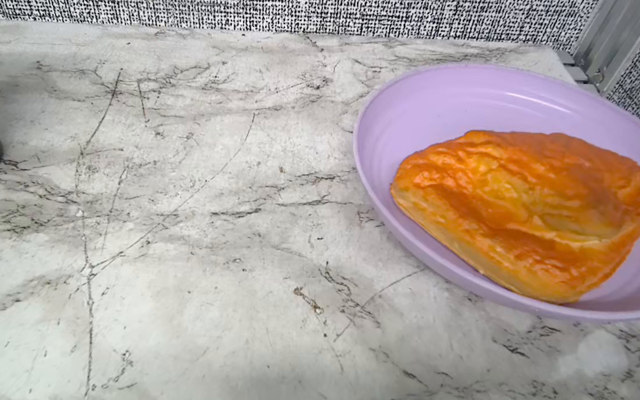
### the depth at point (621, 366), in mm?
192 mm.

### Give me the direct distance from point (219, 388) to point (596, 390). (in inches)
6.7 in.

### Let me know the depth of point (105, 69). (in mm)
352 mm.

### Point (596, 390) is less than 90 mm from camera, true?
No.

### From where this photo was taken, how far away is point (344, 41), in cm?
42.5 cm.

